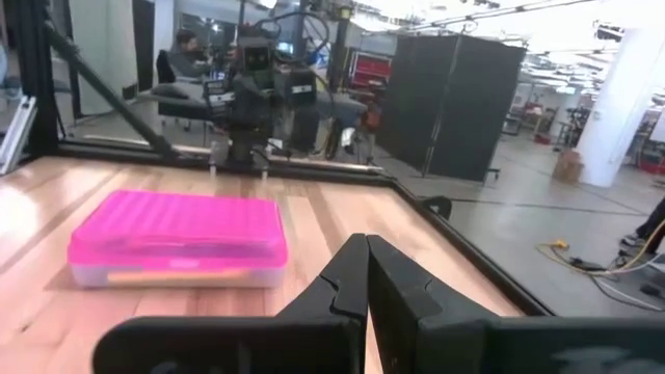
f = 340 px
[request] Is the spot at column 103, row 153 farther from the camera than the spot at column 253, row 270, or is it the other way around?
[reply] The spot at column 103, row 153.
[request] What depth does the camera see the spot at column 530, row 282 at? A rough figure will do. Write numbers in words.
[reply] Two hundred thirty-four centimetres.
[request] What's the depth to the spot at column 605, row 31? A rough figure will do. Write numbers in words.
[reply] Four hundred seventeen centimetres.
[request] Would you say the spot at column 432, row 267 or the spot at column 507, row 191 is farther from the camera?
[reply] The spot at column 507, row 191.
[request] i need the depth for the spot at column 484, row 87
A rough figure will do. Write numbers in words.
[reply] Three hundred sixty-eight centimetres.
